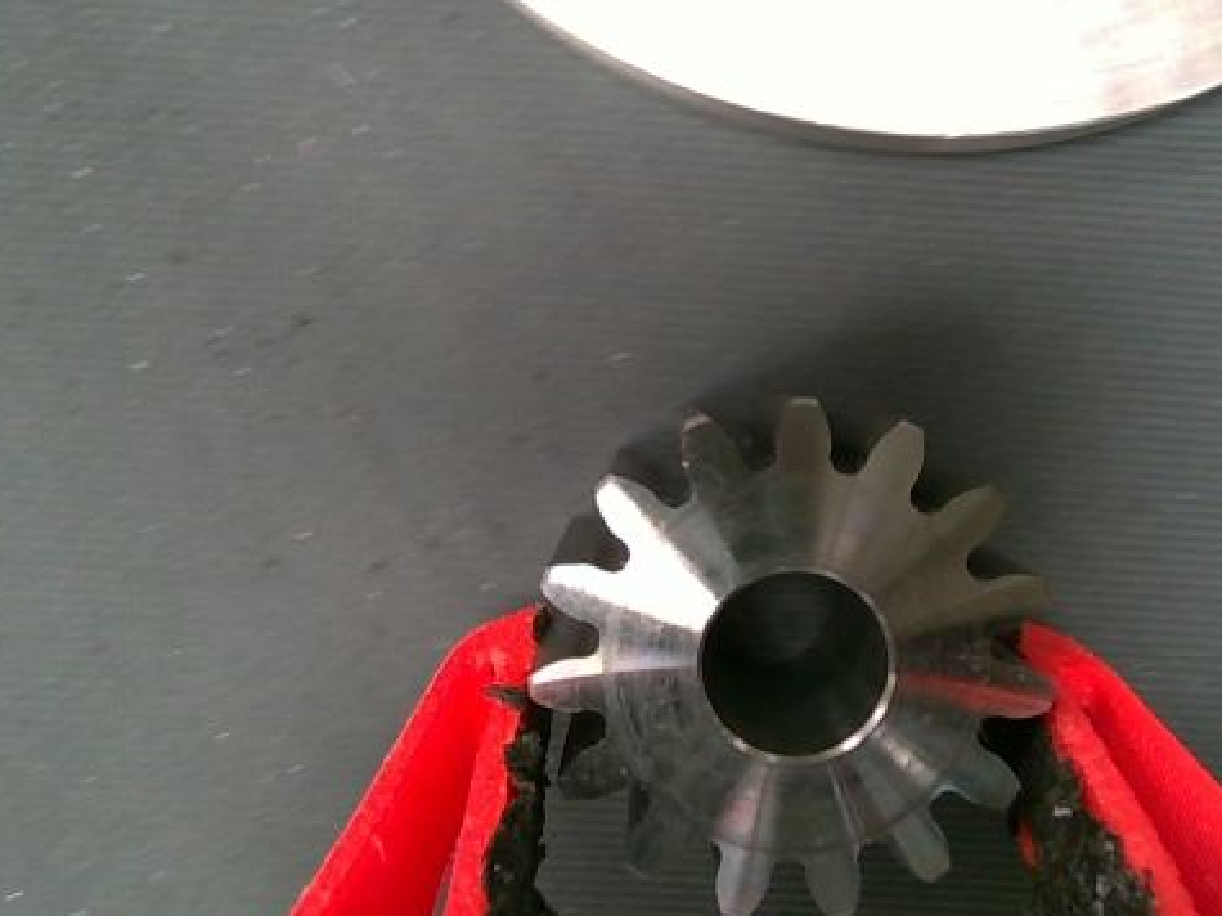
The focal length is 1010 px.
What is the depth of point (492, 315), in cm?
10.5
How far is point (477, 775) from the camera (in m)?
0.08
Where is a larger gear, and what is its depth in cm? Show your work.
Position in the image: (796, 672)
Edges: (684, 463), (938, 875)
Apparent size = √((938 − 684)² + (875 − 463)²) = 484 px
True size ≈ 4.0 cm
Depth = focal length × true size ÷ apparent size = 1010 × 4.0 ÷ 484 = 8.3 cm
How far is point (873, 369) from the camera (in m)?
0.11
